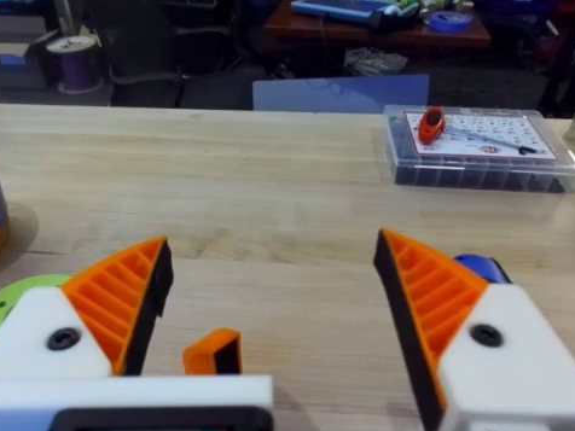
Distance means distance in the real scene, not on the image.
1. How far are the point at 233,303 and the point at 507,108 from each other?
262.8 centimetres
2. Along the viewing direction, how far away is the point at 482,97?
265.7 centimetres
3. Compare the point at 54,297 with the point at 383,193: which one is closer to the camera?
the point at 54,297
4. For my depth test, please say which of the point at 233,303 and the point at 507,108 is the farther object.
the point at 507,108
5. What's the range from the camera to the point at 133,28?
173.3 centimetres
6. Guess how far the point at 430,176 is from the lens.
49.8 centimetres
